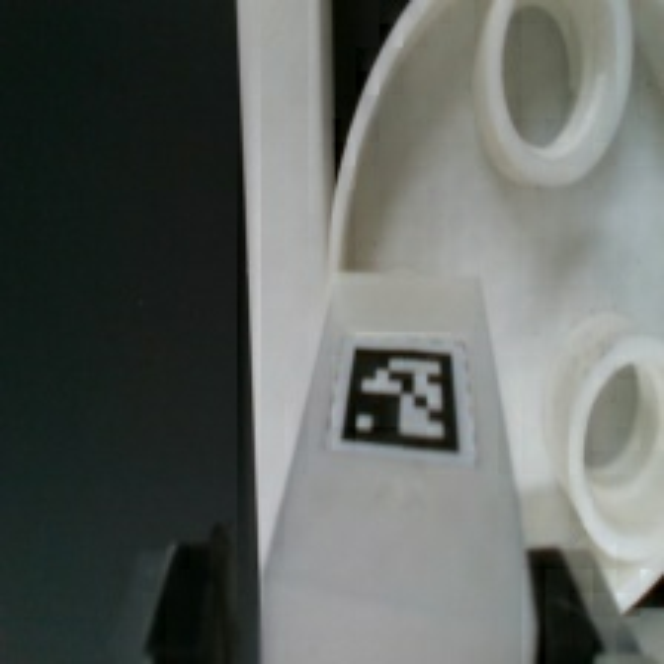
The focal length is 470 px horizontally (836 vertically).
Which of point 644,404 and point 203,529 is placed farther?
point 203,529

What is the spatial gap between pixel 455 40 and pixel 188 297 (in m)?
0.093

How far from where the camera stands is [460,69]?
5.20 inches

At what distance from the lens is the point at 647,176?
13.0 centimetres

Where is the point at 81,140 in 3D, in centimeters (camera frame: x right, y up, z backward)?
(-8.2, 3.4, -15.2)

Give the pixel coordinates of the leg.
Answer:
(401, 401)

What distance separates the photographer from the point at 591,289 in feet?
0.445

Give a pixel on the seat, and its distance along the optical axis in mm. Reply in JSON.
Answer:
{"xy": [416, 179], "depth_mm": 137}

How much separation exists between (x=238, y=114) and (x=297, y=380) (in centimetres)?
5.4

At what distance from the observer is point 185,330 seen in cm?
15.5

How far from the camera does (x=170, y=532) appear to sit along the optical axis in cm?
16.4

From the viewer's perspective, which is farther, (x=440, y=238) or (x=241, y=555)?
(x=241, y=555)

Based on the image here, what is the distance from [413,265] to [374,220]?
1.4cm

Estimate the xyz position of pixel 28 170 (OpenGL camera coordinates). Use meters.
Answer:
(-0.102, 0.029, -0.155)

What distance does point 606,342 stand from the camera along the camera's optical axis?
12.3 cm

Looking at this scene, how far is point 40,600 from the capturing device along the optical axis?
17.3cm

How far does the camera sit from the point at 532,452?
142 millimetres

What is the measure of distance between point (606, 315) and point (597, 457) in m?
0.025
